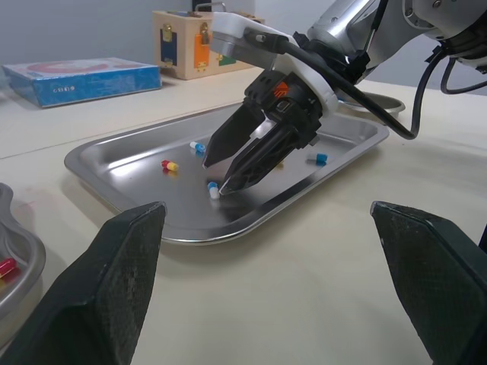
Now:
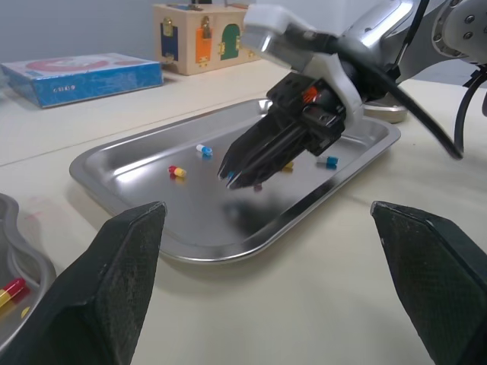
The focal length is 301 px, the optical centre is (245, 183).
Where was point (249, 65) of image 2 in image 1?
[246, 71]
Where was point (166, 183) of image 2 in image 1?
[159, 176]
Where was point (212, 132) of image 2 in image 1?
[206, 131]
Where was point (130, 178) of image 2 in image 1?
[124, 171]
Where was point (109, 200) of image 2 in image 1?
[101, 187]
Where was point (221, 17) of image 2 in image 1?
hidden
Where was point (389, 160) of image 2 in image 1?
[378, 158]
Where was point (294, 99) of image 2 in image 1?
moved
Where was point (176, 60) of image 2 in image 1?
[175, 65]
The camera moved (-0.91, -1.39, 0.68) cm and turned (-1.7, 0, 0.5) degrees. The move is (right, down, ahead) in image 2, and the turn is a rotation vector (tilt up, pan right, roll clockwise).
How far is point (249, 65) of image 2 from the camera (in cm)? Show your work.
Same point in image 1: (246, 71)
Lens distortion: small
With the camera's turn undone = (246, 71) rotated by (1.7, 0, -0.5) degrees = (245, 61)
Disparity in x = 245 - 249 = -4 px, too small to triangulate
Estimated depth ~ 74.8 cm
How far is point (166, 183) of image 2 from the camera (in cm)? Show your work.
Same point in image 1: (159, 176)
Lens distortion: small
With the camera's turn undone = (159, 176) rotated by (1.7, 0, -0.5) degrees = (159, 168)
Disparity in y = 168 - 183 = -15 px
Pixels from centre = 168 - 183 = -15 px
Depth = (focal length * move down - pixels from centre * move ahead) / disparity = (301 * (-1.39) - (-15) * 0.68) / (-15) = (-418.39 - (-10.2)) / (-15) = -408.19 / (-15) = 27.2 cm
